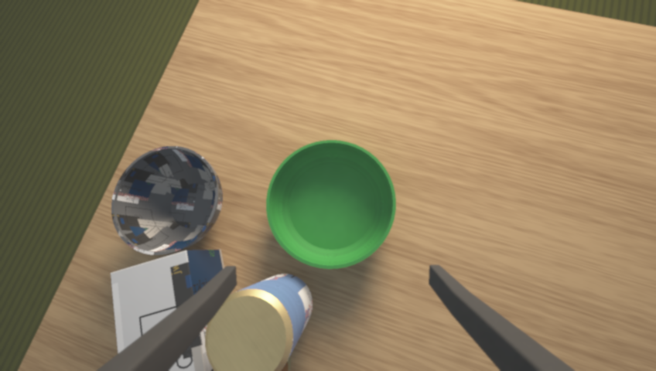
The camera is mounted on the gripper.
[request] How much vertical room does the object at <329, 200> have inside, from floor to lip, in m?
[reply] 0.033 m
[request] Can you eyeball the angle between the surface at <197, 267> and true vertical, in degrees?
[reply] 0 degrees
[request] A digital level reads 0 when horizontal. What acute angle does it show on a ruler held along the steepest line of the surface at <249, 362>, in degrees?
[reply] 0 degrees
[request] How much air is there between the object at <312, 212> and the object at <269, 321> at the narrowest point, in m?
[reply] 0.021 m
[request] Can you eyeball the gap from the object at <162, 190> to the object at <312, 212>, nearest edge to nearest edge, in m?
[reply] 0.048 m
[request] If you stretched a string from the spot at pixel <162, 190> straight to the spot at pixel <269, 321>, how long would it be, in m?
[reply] 0.236 m
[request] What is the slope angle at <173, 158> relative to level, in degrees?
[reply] 69 degrees
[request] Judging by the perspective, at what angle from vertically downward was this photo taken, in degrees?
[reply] 13 degrees
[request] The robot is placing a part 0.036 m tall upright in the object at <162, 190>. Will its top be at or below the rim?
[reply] yes
